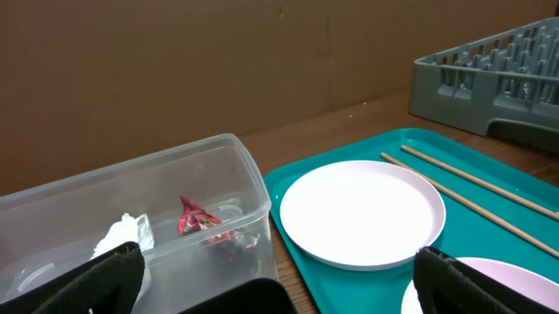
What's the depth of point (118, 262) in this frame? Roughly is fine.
about 8 cm
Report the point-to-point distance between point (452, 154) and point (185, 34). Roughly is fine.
about 49 cm
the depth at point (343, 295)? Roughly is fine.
about 26 cm
